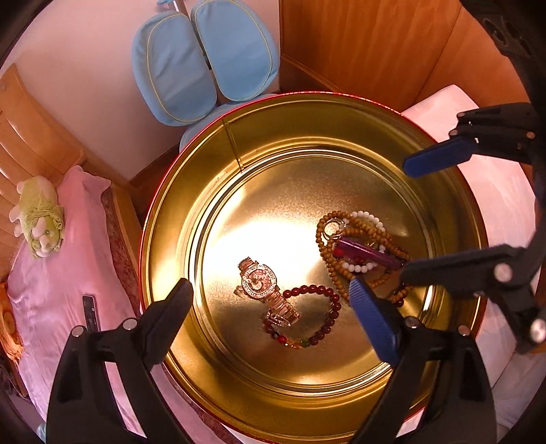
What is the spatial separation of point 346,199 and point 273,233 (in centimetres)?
8.2

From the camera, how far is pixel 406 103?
0.514 metres

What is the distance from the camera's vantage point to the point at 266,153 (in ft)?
0.708

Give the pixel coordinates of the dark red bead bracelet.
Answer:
[314, 318]

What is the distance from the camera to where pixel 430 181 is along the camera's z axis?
0.157 m

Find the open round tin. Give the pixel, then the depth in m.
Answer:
(164, 219), 0.142 m

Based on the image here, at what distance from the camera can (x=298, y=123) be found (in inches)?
7.28

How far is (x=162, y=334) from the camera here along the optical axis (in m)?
0.072

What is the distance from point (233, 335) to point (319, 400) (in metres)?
0.109

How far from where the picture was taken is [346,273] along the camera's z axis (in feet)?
0.559

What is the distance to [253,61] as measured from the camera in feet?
1.649

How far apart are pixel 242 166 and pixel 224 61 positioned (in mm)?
519

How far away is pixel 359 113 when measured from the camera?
0.158m

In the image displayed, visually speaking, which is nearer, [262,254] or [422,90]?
[262,254]

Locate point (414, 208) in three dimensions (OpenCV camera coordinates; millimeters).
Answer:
(157, -18, 191)

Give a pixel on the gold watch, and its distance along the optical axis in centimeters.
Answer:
(259,280), 17.6 centimeters

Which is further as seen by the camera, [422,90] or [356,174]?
[422,90]

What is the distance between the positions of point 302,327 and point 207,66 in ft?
2.286

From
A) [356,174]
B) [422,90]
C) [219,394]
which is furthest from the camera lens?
[422,90]

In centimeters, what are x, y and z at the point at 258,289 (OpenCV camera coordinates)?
(-1.0, 5.6, 17.3)
